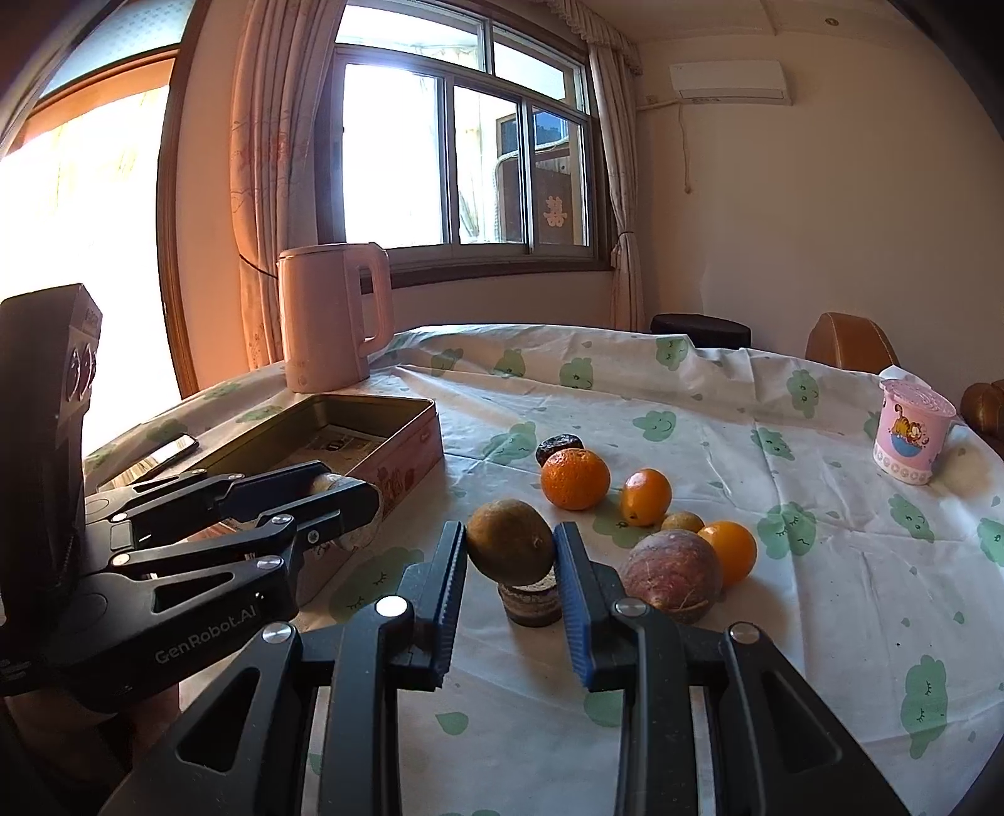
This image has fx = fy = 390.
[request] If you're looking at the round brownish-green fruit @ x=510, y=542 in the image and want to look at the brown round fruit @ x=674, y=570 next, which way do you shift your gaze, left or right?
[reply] right
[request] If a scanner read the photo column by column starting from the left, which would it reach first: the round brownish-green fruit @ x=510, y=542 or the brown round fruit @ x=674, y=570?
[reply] the round brownish-green fruit
